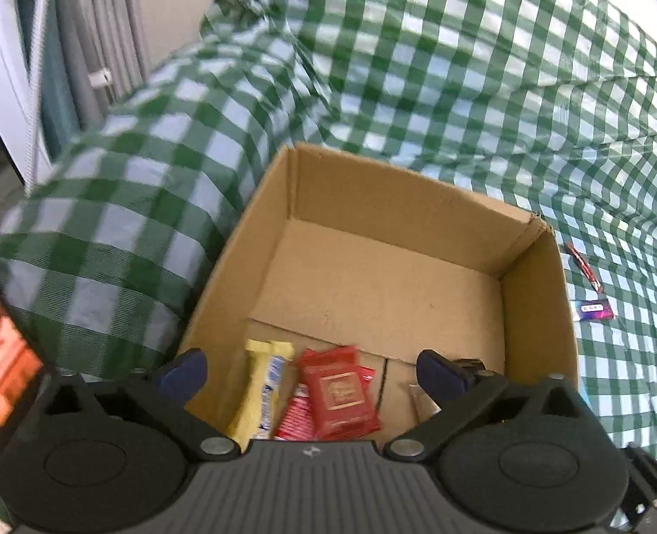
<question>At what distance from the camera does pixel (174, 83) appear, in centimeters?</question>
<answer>26.3 cm</answer>
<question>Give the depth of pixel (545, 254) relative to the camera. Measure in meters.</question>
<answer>0.266 m</answer>
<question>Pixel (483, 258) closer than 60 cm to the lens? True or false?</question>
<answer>true</answer>
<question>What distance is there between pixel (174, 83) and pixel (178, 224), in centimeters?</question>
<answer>17.1 cm</answer>
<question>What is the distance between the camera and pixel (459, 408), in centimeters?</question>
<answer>7.3 cm</answer>
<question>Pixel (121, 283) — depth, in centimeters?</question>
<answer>16.9 cm</answer>
